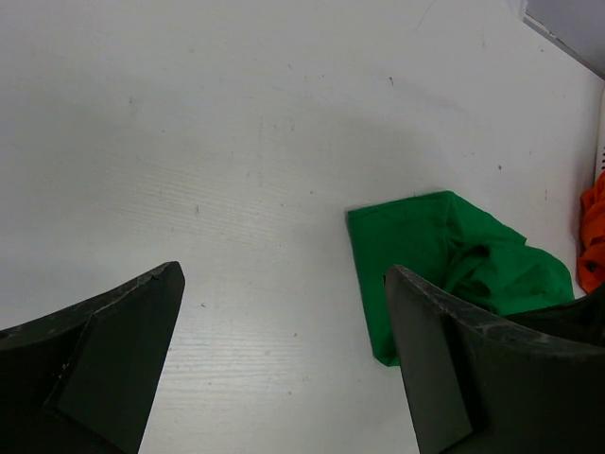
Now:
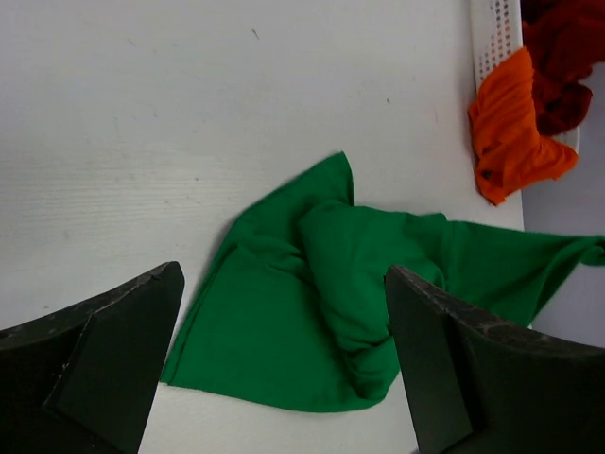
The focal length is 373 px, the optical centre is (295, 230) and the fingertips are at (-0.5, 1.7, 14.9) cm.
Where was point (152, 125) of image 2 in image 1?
[288, 138]
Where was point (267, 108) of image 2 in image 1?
[386, 147]
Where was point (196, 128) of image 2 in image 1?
[322, 149]
